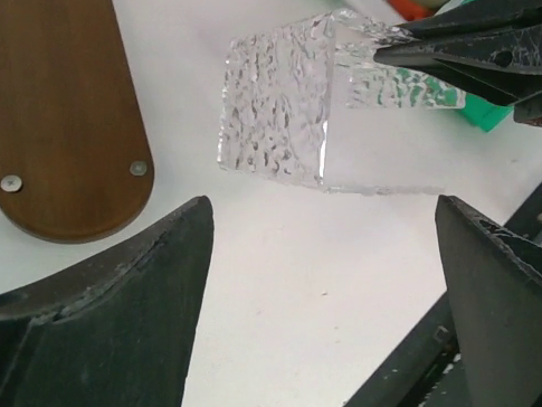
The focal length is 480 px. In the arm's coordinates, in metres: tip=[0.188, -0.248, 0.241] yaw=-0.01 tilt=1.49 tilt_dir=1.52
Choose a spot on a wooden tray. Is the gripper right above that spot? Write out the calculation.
Wooden tray: at (65, 134)
Spot straight below the gripper: (188, 355)
Offset right in the picture ≈ -0.113 m
Offset up in the picture ≈ 0.133 m
Picture right, in the arm's axes = (cos(yaw), sin(yaw)) = (cos(-0.01), sin(-0.01)) = (1.000, -0.010)
Picture up, in the arm's axes = (-sin(yaw), cos(yaw)) = (0.010, 1.000)
Move = offset right × picture right + offset up × picture up = -0.113 × (1.000, -0.010) + 0.133 × (0.010, 1.000) = (-0.112, 0.134) m
Goal = tip + move = (0.188, -0.248) + (-0.112, 0.134) = (0.076, -0.114) m
Length of the move = √((-0.112)² + 0.134²) = 0.175 m
Lined up (within 0.02 m)? 0.175 ≥ 0.02, so no
